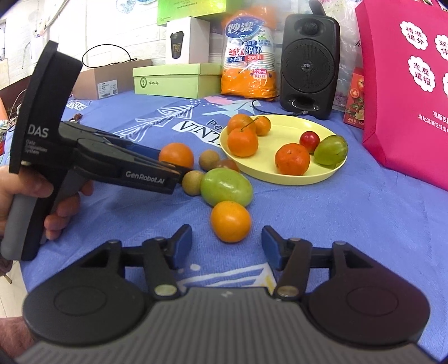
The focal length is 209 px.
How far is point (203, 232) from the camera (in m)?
0.169
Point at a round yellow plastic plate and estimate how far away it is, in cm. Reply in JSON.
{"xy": [281, 178], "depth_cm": 22.1}
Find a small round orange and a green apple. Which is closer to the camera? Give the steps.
Small round orange: at (230, 221), depth ≈ 14.9 cm
Green apple: at (226, 187), depth ≈ 17.9 cm
Compare the depths: 14.9 < 17.9
Closer: small round orange
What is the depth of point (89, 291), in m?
0.047
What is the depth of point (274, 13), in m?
0.418
